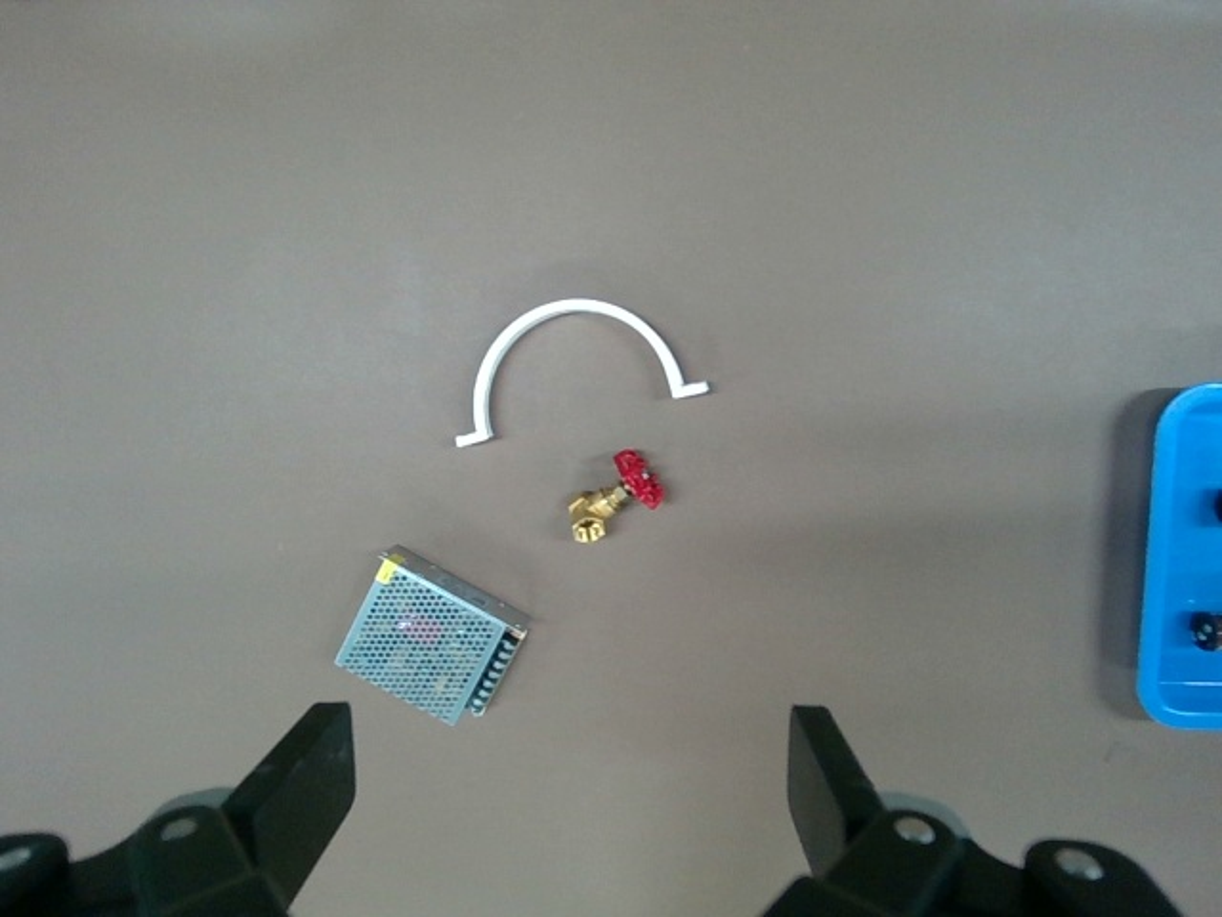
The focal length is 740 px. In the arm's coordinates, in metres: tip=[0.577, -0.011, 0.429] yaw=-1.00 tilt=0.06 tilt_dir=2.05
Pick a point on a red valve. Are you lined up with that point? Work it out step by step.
Red valve: at (638, 478)
Spot straight below the gripper: (639, 499)
Gap right in the image ≈ 0.001 m
Gap up in the image ≈ 0.021 m
Image right, in the arm's axes = (cos(yaw), sin(yaw)) = (cos(-1.00), sin(-1.00)) = (0.540, -0.841)
Image up, in the arm's axes = (-sin(yaw), cos(yaw)) = (0.841, 0.540)
Move = gap right · image right + gap up · image up = 0.001 · (0.540, -0.841) + 0.021 · (0.841, 0.540) = (0.018, 0.010) m
New position = tip + move = (0.577, -0.011) + (0.018, 0.010) = (0.595, -0.001) m
Length of the move = √(0.018² + 0.010²) = 0.021 m
Lined up (within 0.02 m)? 0.021 ≥ 0.02, so no
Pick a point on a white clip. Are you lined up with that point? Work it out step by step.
White clip: at (566, 306)
Spot straight below the gripper: (639, 499)
Gap right in the image ≈ -0.053 m
Gap up in the image ≈ 0.151 m
Image right, in the arm's axes = (cos(yaw), sin(yaw)) = (cos(-1.00), sin(-1.00)) = (0.540, -0.841)
Image up, in the arm's axes = (-sin(yaw), cos(yaw)) = (0.841, 0.540)
Move = gap right · image right + gap up · image up = -0.053 · (0.540, -0.841) + 0.151 · (0.841, 0.540) = (0.098, 0.126) m
New position = tip + move = (0.577, -0.011) + (0.098, 0.126) = (0.675, 0.115) m
Length of the move = √(0.098² + 0.126²) = 0.160 m
Lined up (within 0.02 m)? 0.160 ≥ 0.02, so no
